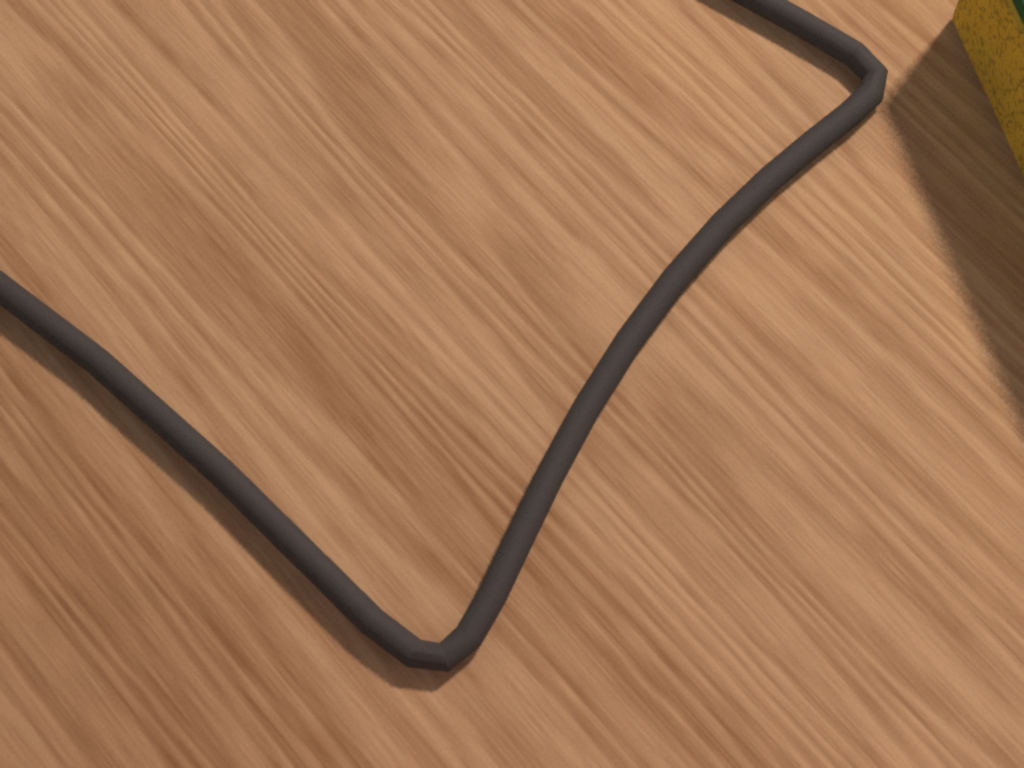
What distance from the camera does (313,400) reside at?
41.8cm

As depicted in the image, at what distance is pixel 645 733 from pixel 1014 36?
17.2 cm

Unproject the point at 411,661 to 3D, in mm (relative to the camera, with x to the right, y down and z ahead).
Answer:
(-20, 56, 389)

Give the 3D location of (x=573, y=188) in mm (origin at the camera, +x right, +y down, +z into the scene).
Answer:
(14, -44, 440)

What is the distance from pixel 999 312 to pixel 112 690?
207mm

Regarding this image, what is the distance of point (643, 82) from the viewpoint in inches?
17.78

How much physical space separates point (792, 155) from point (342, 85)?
0.105 m

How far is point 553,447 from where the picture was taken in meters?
0.408

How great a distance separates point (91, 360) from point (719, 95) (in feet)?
0.510

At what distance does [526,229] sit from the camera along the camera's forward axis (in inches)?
17.14

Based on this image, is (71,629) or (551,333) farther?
(551,333)

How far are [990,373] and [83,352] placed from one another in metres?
0.196

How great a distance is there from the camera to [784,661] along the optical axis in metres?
0.395

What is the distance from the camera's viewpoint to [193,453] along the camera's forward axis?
40.6 centimetres

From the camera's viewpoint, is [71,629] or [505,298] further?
[505,298]

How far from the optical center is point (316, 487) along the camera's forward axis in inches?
16.12

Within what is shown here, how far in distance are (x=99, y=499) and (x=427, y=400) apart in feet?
0.237

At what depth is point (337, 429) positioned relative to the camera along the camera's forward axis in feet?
1.361

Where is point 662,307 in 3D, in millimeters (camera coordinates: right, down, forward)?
(33, -17, 422)

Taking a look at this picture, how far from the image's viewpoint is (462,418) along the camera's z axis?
0.416 m
